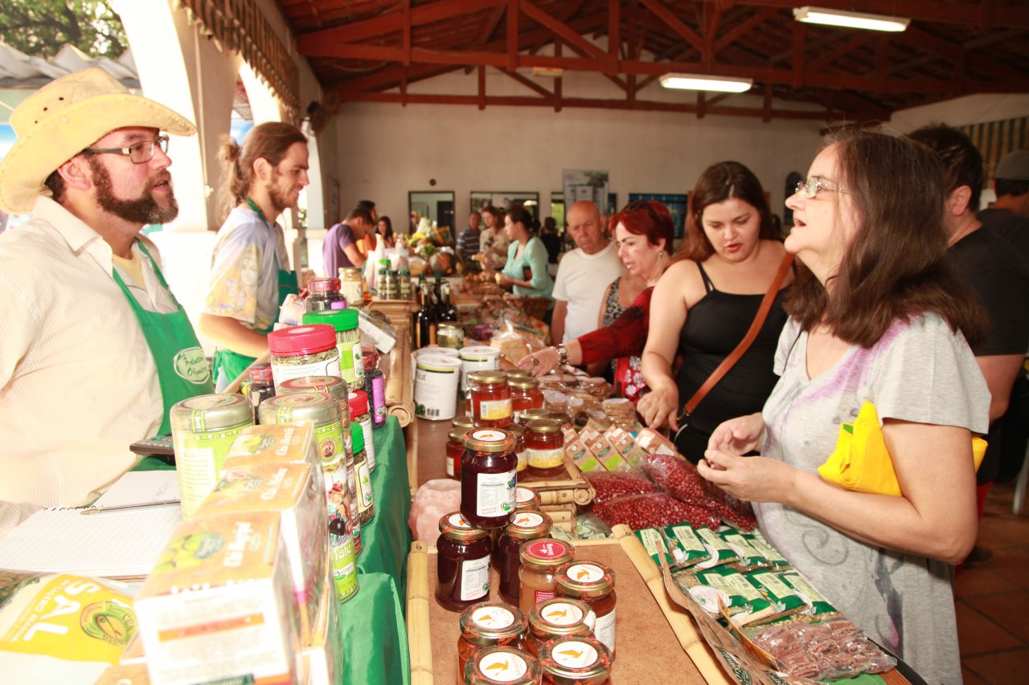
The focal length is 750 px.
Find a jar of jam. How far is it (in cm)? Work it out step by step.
Position in the image: (462, 563)
Edges: (459, 511), (462, 609)
Size in pixels = √((462 - 459)² + (609 - 511)²) = 98 px
True size ≈ 11.6 cm
Distance from the camera = focal length × true size / size in pixels = 750 × 11.6 / 98 = 88.8 cm
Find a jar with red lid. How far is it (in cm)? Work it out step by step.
Position in the image: (488, 477)
Edges: (487, 528), (489, 428)
Size in pixels = √((489 - 487)² + (528 - 428)²) = 100 px
True size ≈ 12.3 cm
Distance from the camera = focal length × true size / size in pixels = 750 × 12.3 / 100 = 92.2 cm
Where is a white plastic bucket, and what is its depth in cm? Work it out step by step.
Position in the image: (436, 387)
Edges: (434, 420), (437, 355)
Size in pixels = √((437 - 434)² + (420 - 355)²) = 65 px
True size ≈ 14.9 cm
Distance from the camera = focal length × true size / size in pixels = 750 × 14.9 / 65 = 171.9 cm
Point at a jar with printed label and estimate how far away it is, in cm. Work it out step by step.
Position in the image: (362, 475)
Edges: (355, 423), (367, 523)
Size in pixels = √((367 - 355)² + (523 - 423)²) = 101 px
True size ≈ 11.6 cm
Distance from the camera = focal length × true size / size in pixels = 750 × 11.6 / 101 = 86.1 cm
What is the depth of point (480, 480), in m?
0.92
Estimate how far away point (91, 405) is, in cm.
113.1
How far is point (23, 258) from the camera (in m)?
1.09
